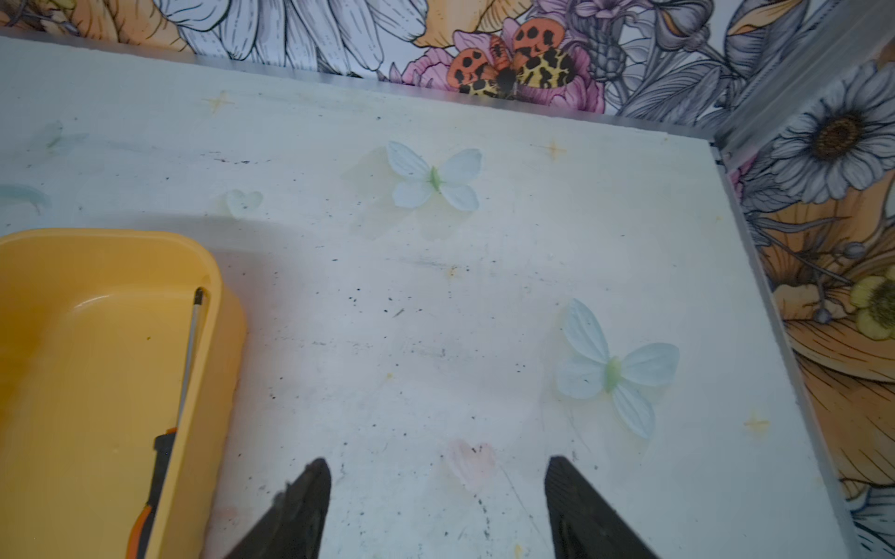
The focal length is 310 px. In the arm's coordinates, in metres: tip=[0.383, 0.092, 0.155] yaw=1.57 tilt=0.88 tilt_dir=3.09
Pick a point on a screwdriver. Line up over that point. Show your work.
Screwdriver: at (163, 445)
Where the gripper would land: (423, 450)
Gap right in the image ≈ -0.167 m
Gap up in the image ≈ 0.005 m
Image right, in the arm's axes = (cos(yaw), sin(yaw)) = (cos(1.57), sin(1.57)) = (0.001, 1.000)
Image up, in the arm's axes = (-sin(yaw), cos(yaw)) = (-1.000, 0.001)
Move = gap right * image right + gap up * image up = -0.167 * (0.001, 1.000) + 0.005 * (-1.000, 0.001) = (-0.005, -0.167) m
New position = tip + move = (0.383, 0.092) + (-0.005, -0.167) = (0.378, -0.075) m
Distance to move = sqrt((-0.005)^2 + (-0.167)^2) = 0.167 m
Lined up to begin with (within 0.02 m)? 0.167 >= 0.02, so no
